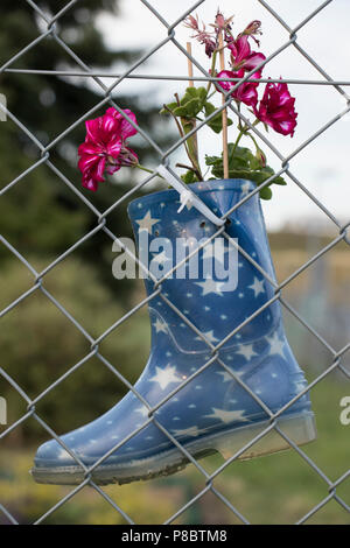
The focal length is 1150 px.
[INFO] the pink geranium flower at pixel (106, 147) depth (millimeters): 735
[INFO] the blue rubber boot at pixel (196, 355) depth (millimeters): 766
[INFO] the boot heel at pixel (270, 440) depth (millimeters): 739
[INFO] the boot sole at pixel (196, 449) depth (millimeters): 768
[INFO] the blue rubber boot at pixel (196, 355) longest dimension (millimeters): 206
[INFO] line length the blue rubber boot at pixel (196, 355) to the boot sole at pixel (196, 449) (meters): 0.063
